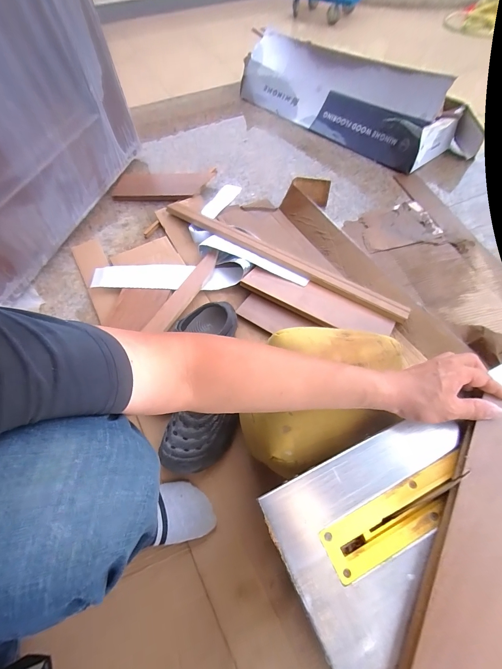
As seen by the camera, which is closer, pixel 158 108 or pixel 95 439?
pixel 95 439

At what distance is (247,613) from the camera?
494mm

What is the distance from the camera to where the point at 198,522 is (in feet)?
1.81

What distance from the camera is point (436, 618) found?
0.885 feet

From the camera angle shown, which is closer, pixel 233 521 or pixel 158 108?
pixel 233 521

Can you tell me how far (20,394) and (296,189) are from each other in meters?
1.02

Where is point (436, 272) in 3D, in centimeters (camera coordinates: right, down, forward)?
(54.2, -18.2, 88.1)

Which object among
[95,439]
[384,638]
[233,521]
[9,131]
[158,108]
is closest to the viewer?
[95,439]

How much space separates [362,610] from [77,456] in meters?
0.30

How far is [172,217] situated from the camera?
3.342 feet

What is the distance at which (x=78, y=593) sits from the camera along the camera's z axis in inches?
6.83

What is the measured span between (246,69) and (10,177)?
132.1cm

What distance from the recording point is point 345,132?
1308 millimetres

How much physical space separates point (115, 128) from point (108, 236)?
46.9cm

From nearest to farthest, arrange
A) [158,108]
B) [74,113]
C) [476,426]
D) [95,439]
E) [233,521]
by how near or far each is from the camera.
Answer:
[95,439]
[476,426]
[233,521]
[74,113]
[158,108]

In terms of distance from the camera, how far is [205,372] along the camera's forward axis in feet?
1.05

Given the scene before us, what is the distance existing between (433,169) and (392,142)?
7.53 inches

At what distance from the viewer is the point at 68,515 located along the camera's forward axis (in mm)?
170

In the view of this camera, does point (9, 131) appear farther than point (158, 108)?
No

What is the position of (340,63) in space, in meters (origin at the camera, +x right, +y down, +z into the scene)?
(0.383, -1.160, 1.287)

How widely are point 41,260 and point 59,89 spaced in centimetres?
50.1

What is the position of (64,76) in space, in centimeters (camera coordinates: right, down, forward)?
(-55.9, -77.2, 90.1)

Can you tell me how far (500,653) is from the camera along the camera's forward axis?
0.842 feet
